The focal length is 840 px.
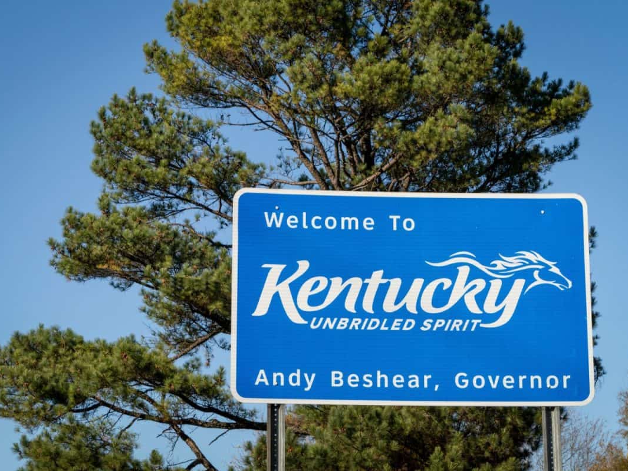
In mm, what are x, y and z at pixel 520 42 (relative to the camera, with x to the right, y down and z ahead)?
(3590, -3354, 14670)

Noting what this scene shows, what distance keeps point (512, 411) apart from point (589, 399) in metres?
8.28

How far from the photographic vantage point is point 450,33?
1366cm

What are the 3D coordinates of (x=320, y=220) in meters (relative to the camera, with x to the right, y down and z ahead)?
(0.04, -0.09, 4.76)

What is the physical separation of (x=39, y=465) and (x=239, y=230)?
29.2ft

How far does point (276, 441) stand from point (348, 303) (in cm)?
86

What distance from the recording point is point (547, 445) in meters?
4.68

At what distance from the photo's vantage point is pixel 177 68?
1517 cm

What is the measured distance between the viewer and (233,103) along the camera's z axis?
15.5 m

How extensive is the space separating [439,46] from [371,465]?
21.5ft

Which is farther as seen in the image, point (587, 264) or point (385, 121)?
point (385, 121)

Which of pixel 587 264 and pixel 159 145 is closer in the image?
pixel 587 264

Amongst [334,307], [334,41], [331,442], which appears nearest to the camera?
[334,307]

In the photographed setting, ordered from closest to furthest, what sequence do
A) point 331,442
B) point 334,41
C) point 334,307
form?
point 334,307 < point 331,442 < point 334,41

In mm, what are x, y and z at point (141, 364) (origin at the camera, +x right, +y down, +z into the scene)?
(-2515, 1880, 12256)

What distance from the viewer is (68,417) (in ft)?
41.5

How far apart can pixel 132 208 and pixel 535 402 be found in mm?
10570

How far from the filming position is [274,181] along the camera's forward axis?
14.5 m

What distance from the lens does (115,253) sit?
13886 millimetres

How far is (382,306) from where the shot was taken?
4752 millimetres

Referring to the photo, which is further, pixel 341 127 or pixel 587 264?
pixel 341 127

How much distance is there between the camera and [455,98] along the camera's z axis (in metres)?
13.4

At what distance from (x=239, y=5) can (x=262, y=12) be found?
38.3 inches
